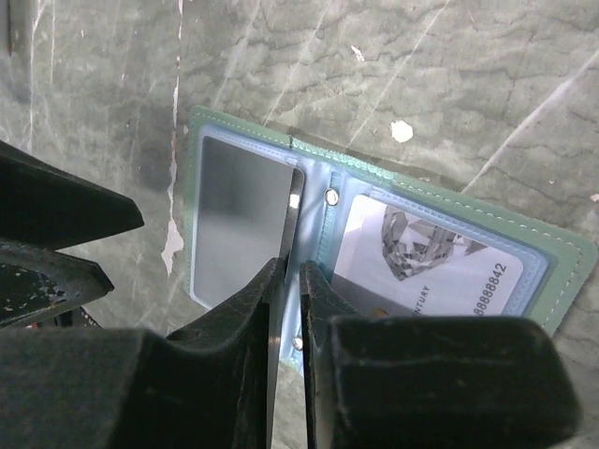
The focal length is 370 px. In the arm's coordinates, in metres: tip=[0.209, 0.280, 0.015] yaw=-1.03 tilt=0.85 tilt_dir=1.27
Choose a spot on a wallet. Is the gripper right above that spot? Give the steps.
Wallet: pixel (406, 247)
Going straight down, the gripper lands at: (308, 258)
Offset right in the image ≈ 0.044 m
Offset up in the image ≈ 0.017 m
Image right, in the arm's axes = (cos(yaw), sin(yaw)) = (cos(-1.03), sin(-1.03)) = (0.515, -0.857)
Image up, in the arm's axes = (-sin(yaw), cos(yaw)) = (0.857, 0.515)
Move = offset right × image right + offset up × image up = 0.044 × (0.515, -0.857) + 0.017 × (0.857, 0.515) = (0.037, -0.029) m
Goal = tip + move = (0.209, 0.280) + (0.037, -0.029) = (0.246, 0.251) m
Length of the move = √(0.037² + (-0.029)²) = 0.047 m
Lined up (within 0.02 m)? 0.047 ≥ 0.02, so no
